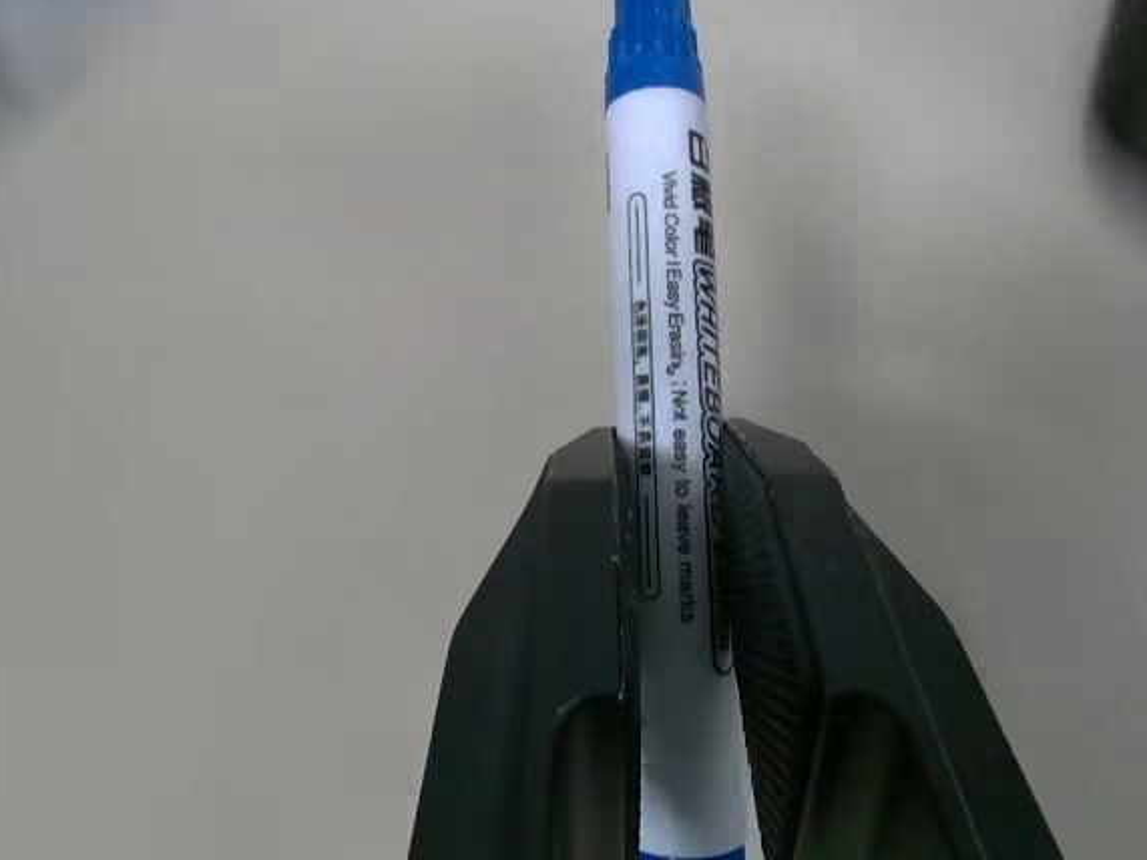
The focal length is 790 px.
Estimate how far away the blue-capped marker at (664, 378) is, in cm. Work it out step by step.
Real size: about 1.2 cm
Edges: (614, 381), (719, 375)
Apparent size = sqrt((719 - 614)^2 + (381 - 375)^2) = 105 px
Distance = focal length * real size / apparent size = 790 * 1.2 / 105 = 9.0 cm
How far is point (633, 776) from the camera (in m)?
0.062
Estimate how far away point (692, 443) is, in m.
0.088
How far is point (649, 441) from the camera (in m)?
0.088
